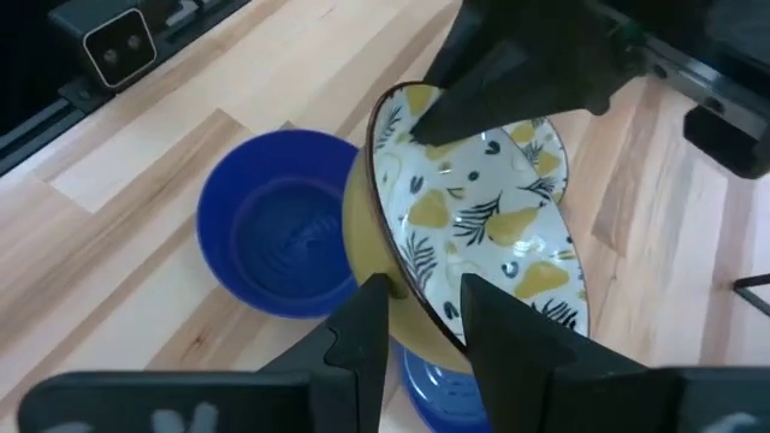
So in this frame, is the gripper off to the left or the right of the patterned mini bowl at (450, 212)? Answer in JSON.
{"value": "left"}
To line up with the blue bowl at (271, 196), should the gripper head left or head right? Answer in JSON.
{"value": "left"}
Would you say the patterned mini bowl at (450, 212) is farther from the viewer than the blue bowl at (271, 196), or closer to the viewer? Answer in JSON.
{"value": "closer"}
